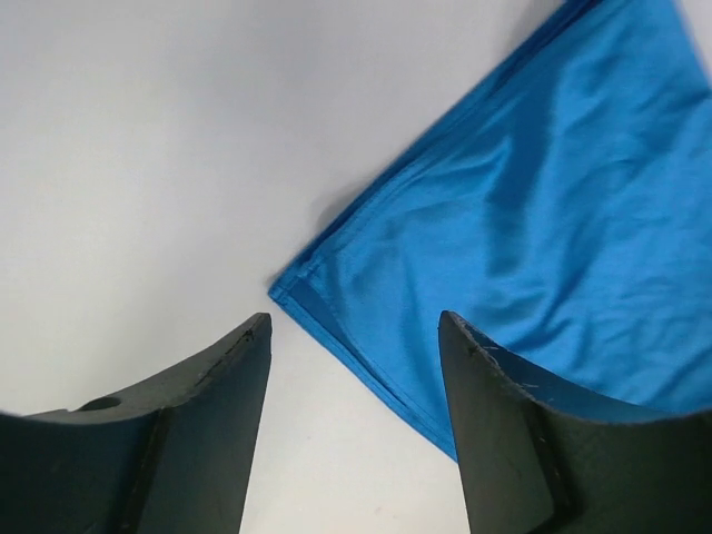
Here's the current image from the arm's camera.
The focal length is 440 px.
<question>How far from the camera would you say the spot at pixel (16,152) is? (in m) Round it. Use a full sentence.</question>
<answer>Along the camera's viewing axis, the spot at pixel (16,152) is 0.20 m out.</answer>
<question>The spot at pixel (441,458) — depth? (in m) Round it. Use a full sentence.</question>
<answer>In camera coordinates, the spot at pixel (441,458) has a depth of 0.30 m.</answer>
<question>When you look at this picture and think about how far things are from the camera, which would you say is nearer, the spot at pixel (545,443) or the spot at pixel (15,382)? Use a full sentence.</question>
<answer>Out of the spot at pixel (545,443) and the spot at pixel (15,382), closest to the camera is the spot at pixel (545,443).</answer>
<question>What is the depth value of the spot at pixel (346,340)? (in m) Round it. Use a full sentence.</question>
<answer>The camera is separated from the spot at pixel (346,340) by 0.26 m.</answer>
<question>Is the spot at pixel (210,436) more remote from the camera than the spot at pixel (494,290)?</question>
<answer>No.</answer>
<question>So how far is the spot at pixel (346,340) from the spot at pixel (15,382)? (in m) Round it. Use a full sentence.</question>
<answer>The spot at pixel (346,340) and the spot at pixel (15,382) are 0.19 m apart.</answer>
